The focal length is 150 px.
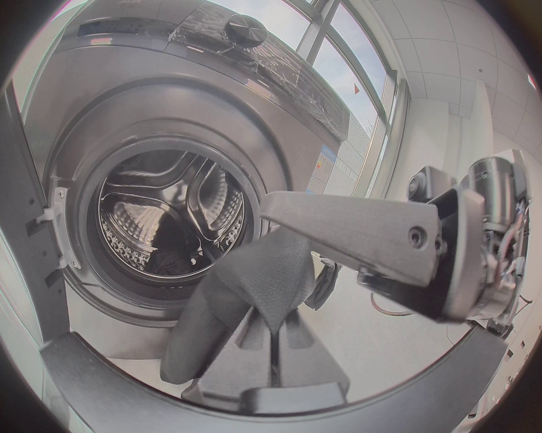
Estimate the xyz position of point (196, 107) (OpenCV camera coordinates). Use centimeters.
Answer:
(-9.5, -14.0, 15.0)

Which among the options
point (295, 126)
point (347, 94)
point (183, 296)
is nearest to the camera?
point (295, 126)

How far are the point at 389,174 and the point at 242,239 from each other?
84.96 inches

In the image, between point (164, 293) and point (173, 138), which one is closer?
point (173, 138)

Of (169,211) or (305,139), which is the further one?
(169,211)

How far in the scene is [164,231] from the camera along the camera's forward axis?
442 mm

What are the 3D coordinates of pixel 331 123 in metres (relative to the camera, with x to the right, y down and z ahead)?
(0.125, -0.188, 0.254)

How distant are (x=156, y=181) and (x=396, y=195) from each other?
96.94 inches

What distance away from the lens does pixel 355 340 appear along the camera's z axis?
2.212 ft

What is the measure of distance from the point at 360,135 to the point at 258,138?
1.78 meters

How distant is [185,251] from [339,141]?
583 mm

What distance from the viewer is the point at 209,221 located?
1.735 feet

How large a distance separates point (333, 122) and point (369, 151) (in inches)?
71.92

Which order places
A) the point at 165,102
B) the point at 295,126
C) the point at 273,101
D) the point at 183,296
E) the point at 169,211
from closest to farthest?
the point at 165,102
the point at 273,101
the point at 295,126
the point at 183,296
the point at 169,211

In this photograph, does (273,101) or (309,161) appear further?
(309,161)

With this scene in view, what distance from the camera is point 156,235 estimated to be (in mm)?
428

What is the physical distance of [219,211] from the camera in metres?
0.54

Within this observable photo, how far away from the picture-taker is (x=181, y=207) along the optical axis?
44.7 centimetres

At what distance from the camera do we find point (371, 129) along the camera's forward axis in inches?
57.76

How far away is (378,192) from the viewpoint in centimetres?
165.5

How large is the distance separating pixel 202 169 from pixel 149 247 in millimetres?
330

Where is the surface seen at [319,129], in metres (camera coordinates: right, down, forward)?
(0.098, -0.171, 0.256)

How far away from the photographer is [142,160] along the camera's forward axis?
330mm
